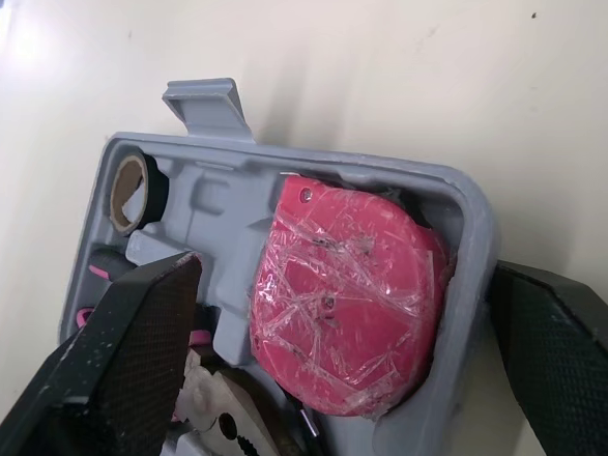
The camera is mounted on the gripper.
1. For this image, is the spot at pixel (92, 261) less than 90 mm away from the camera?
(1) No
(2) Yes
(1) No
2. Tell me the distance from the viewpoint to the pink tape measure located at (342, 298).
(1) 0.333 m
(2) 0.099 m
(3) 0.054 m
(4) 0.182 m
(2) 0.099 m
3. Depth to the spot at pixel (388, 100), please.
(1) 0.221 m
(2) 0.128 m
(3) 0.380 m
(2) 0.128 m
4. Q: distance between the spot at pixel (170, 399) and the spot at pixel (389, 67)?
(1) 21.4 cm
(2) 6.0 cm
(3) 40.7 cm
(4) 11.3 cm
(4) 11.3 cm
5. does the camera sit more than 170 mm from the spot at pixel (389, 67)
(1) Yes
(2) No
(2) No
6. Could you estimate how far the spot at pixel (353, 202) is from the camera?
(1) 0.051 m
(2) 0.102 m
(2) 0.102 m
